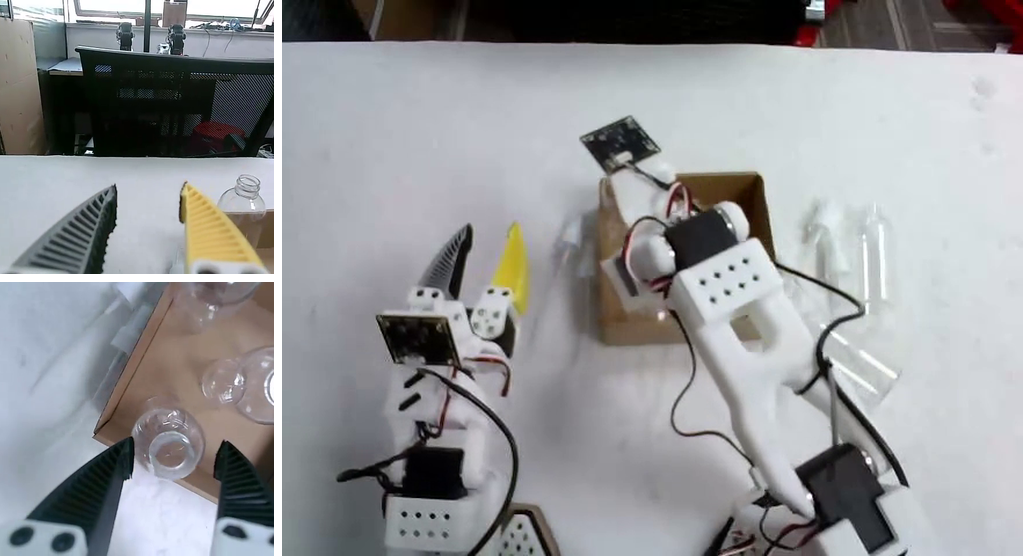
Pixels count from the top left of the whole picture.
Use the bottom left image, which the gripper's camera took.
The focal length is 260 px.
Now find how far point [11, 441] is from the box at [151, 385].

5.0 inches

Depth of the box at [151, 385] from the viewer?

8.3 inches

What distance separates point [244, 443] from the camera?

8.3 inches

